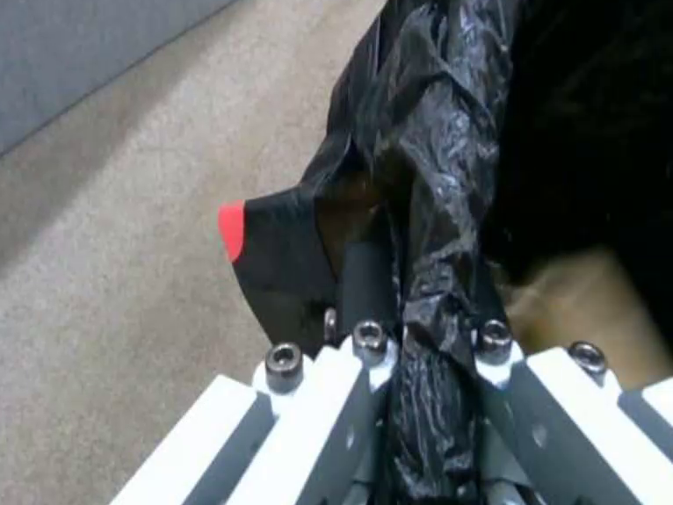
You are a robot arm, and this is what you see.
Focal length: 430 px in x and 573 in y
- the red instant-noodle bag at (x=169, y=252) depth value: Not in view.
- range to the bag at (x=436, y=139): 4 in.
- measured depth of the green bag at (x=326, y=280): Not found.
- sensor-to-spot at (x=155, y=20) distance: 23 in.
- range the spot at (x=126, y=95) to the spot at (x=169, y=168): 4 in.
